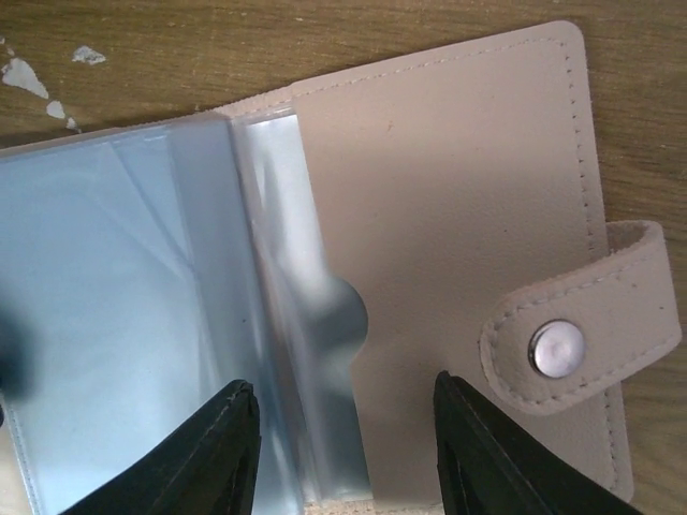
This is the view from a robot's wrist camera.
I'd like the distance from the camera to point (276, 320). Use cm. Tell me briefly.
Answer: 10.0 cm from the camera.
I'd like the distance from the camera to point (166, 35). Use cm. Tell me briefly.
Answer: 10.0 cm from the camera.
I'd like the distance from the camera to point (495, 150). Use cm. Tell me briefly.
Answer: 8.8 cm from the camera.
